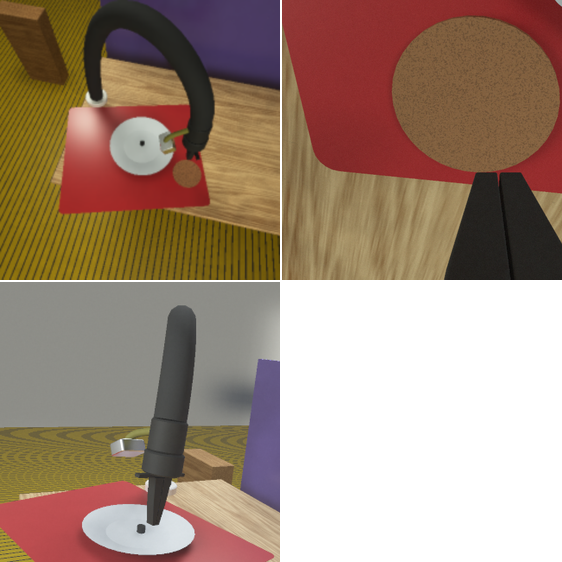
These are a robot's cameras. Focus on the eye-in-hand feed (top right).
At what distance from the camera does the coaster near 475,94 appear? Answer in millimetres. 215 millimetres
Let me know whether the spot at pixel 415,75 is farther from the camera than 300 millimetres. No
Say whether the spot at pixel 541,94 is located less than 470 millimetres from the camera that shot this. Yes
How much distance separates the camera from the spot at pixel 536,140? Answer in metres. 0.221 metres
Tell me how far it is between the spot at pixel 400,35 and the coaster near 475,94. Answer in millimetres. 56 millimetres
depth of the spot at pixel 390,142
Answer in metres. 0.254 metres
